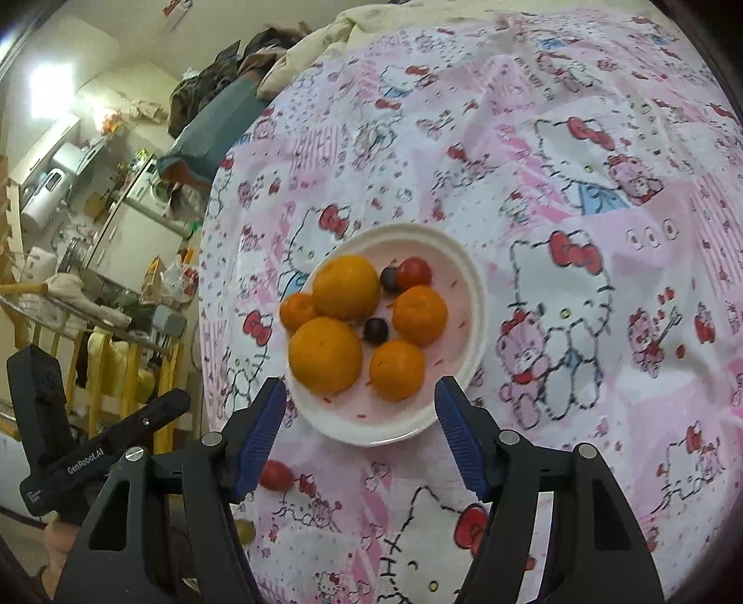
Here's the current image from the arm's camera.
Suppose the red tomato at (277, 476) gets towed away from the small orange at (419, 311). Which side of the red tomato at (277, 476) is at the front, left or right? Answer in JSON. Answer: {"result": "left"}
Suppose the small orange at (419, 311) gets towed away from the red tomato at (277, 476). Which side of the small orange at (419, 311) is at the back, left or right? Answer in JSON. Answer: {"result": "left"}
